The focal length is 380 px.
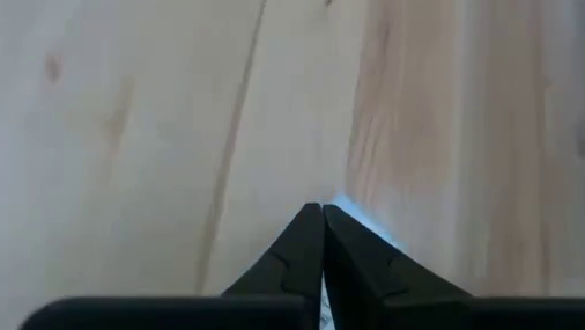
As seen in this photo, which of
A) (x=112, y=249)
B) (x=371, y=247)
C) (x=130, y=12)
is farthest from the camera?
(x=130, y=12)

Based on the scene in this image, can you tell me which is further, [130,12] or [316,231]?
[130,12]

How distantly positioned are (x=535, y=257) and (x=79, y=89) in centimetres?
17.8

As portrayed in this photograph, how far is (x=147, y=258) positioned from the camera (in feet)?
0.413

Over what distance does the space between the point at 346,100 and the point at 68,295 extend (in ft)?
0.387

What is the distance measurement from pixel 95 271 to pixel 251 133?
2.78 inches

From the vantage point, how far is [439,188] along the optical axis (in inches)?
5.41

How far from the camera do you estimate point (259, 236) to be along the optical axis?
0.426ft

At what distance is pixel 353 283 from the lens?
0.073 metres

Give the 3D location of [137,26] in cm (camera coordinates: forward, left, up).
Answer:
(14.7, 6.2, 5.6)

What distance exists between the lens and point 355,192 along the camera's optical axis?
5.33 inches

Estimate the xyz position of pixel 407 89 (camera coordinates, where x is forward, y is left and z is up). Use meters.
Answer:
(0.147, -0.045, 0.030)

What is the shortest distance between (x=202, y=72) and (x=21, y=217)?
81 mm

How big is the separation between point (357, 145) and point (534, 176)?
0.221 ft

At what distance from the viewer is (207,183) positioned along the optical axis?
0.133m

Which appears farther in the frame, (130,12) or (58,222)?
(130,12)

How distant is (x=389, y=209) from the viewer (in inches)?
5.30

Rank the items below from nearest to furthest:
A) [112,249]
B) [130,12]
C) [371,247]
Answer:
[371,247], [112,249], [130,12]

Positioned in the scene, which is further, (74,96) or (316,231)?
(74,96)

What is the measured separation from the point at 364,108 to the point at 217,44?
63mm

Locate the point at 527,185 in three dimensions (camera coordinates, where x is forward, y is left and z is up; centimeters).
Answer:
(13.9, -8.7, -0.8)

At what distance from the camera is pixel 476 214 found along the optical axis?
0.445ft

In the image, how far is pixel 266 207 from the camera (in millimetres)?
132
